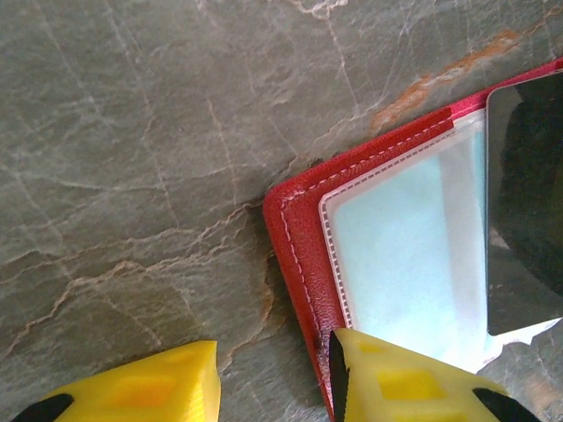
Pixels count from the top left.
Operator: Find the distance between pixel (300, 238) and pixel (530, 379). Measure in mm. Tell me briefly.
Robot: Looks like 163 millimetres.
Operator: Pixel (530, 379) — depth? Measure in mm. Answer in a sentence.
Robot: It's roughly 173 millimetres from the lens.
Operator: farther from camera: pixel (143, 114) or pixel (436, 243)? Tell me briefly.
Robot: Pixel (436, 243).
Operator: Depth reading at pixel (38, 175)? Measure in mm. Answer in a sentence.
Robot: I'd say 65 millimetres.
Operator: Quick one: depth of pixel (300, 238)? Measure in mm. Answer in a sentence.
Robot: Its depth is about 83 millimetres.
